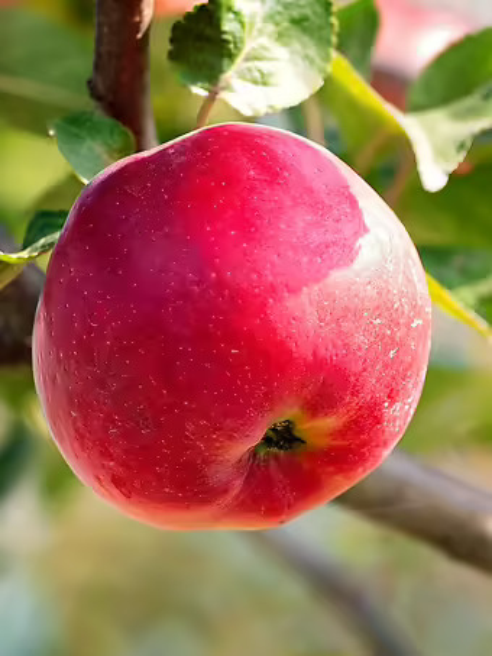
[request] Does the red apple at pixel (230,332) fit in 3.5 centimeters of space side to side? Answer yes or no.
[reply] no
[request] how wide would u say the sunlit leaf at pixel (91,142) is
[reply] 1.5 centimeters
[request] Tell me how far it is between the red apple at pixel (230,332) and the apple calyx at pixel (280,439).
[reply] 3.6 centimeters
